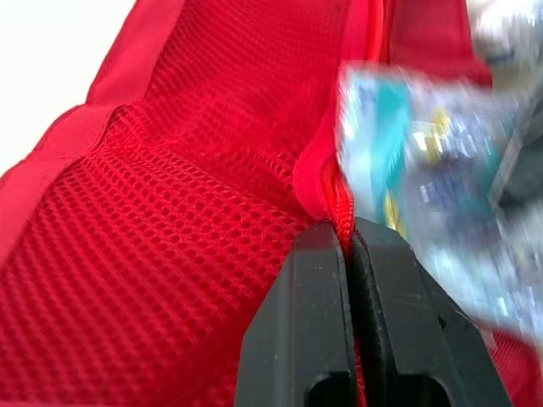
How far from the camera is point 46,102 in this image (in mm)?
209

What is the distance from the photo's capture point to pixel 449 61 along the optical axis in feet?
0.55

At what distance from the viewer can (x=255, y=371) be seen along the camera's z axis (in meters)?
0.06

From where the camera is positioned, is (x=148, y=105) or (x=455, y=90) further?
(x=148, y=105)

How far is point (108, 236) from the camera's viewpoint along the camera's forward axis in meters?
0.13

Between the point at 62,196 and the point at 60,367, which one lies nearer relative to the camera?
the point at 60,367

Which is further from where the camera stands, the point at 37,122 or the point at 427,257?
the point at 37,122

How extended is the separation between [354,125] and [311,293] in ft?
0.18

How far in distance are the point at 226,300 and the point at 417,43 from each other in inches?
5.10

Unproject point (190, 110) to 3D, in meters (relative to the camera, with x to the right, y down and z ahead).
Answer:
(-0.030, -0.035, 0.171)

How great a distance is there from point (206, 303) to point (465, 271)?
0.201ft

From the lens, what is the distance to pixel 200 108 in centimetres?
17.0

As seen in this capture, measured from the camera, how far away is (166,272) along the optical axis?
11.5cm

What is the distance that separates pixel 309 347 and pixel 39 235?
0.355 feet

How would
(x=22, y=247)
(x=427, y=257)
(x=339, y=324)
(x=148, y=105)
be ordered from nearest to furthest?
(x=339, y=324), (x=427, y=257), (x=22, y=247), (x=148, y=105)

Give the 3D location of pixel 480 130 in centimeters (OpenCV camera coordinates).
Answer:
(5.4, -1.9, 11.2)

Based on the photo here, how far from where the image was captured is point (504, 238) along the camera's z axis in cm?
10.7

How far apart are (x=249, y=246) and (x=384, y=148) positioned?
1.61 inches

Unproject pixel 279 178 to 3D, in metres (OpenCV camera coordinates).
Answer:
(0.003, -0.007, 0.129)

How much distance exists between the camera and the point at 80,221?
13.7 cm

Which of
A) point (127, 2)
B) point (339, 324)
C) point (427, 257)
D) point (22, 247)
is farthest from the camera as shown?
point (127, 2)

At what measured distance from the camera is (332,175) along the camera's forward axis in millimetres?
109

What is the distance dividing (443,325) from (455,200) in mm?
56
